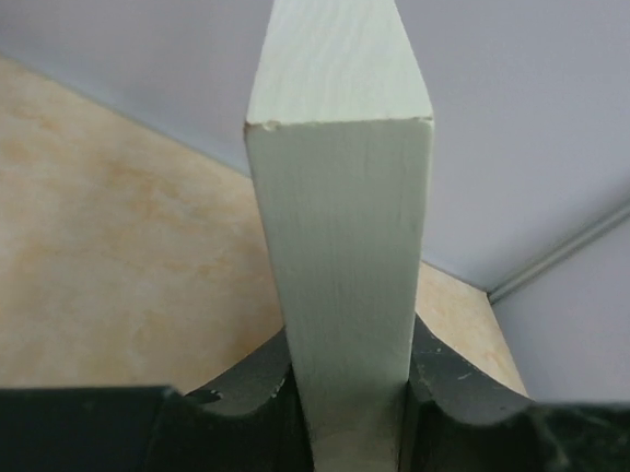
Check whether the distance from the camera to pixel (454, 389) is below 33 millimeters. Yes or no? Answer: No.
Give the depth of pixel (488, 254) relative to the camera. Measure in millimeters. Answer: It's roughly 859 millimeters from the lens.
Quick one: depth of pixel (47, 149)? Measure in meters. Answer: Roughly 0.454 meters.
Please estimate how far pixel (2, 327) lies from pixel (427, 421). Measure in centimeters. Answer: Just about 35.3 centimeters.
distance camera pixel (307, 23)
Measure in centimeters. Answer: 8.2 centimeters or so.
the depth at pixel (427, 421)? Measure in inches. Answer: Maybe 2.7 inches.
